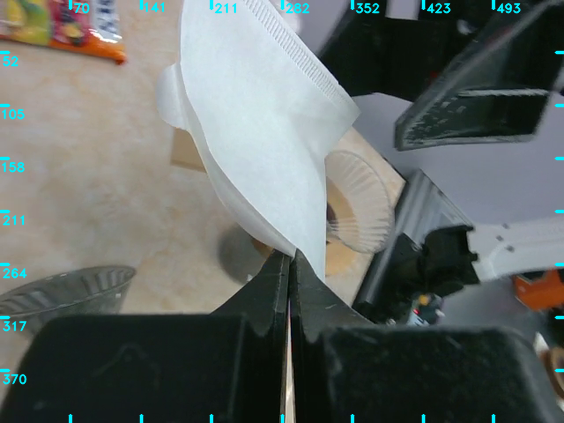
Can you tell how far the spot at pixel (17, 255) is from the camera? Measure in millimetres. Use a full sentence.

Measured from the camera, the spot at pixel (17, 255) is 325 mm away.

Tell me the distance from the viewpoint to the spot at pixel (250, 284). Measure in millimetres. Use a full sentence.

In camera coordinates, the spot at pixel (250, 284) has a depth of 100 mm.

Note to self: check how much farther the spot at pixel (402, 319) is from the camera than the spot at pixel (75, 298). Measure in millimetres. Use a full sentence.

Measured from the camera, the spot at pixel (402, 319) sits behind the spot at pixel (75, 298) by 217 mm.

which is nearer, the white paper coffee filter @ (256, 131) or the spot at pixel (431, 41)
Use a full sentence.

When the white paper coffee filter @ (256, 131) and the spot at pixel (431, 41) are compared by distance to the camera, the closer is the white paper coffee filter @ (256, 131).

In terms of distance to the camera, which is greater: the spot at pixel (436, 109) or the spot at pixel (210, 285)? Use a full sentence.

Comparing the spot at pixel (210, 285) and the spot at pixel (436, 109), the more distant object is the spot at pixel (210, 285).

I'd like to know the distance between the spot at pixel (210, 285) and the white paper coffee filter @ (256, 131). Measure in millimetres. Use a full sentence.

The direct distance between the spot at pixel (210, 285) and the white paper coffee filter @ (256, 131) works out to 316 mm.

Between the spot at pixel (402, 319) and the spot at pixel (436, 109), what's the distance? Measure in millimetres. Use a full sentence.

The estimated distance from the spot at pixel (436, 109) to the spot at pixel (402, 319) is 466 mm.

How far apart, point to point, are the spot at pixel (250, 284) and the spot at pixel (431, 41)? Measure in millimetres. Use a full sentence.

The distance from the spot at pixel (250, 284) to the spot at pixel (431, 41) is 200 mm.

